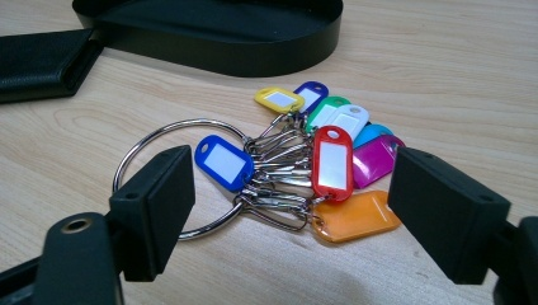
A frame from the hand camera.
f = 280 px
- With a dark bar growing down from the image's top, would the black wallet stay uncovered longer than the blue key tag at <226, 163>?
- No.
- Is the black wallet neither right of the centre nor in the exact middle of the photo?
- Yes.
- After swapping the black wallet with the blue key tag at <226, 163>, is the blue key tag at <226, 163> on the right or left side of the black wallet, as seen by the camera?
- Left.
